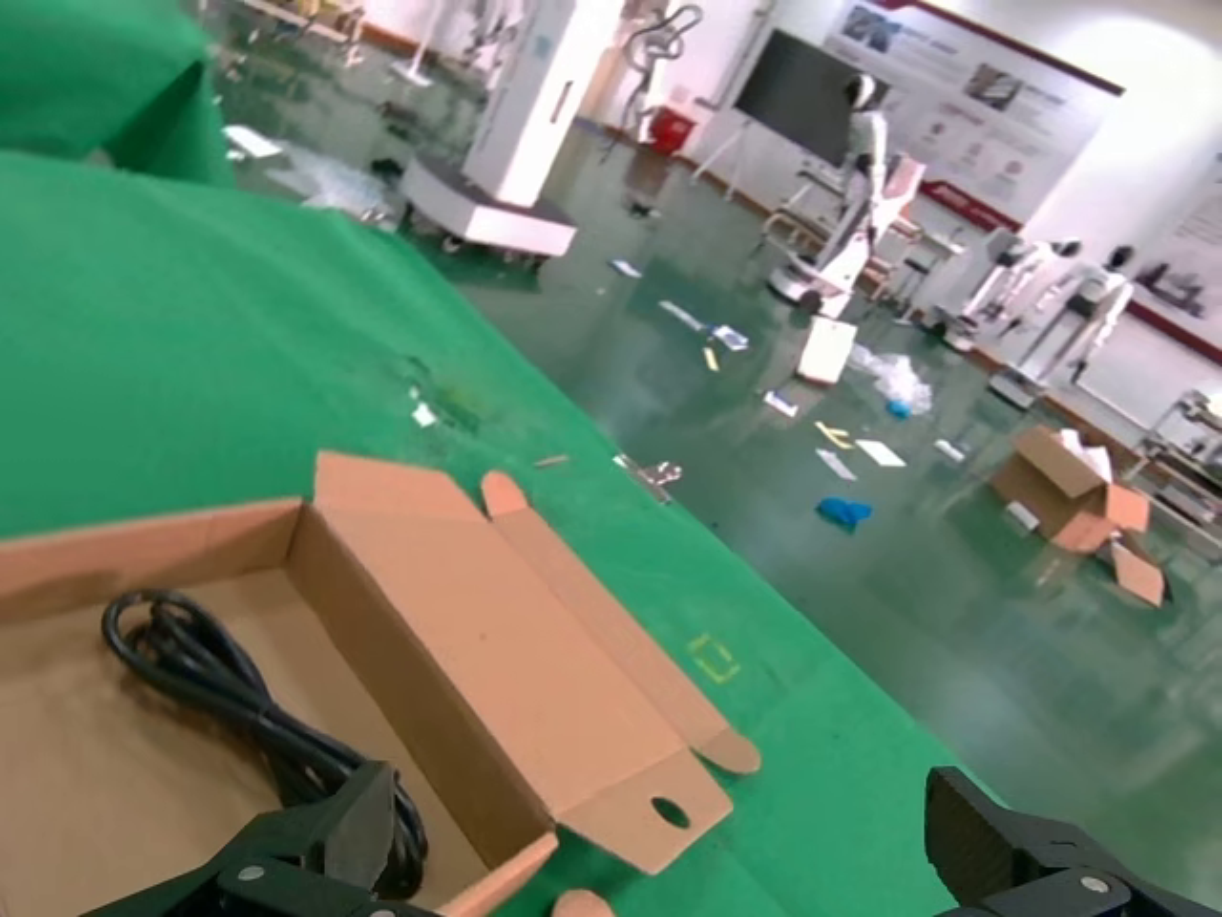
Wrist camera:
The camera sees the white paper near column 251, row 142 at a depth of 3136 mm.
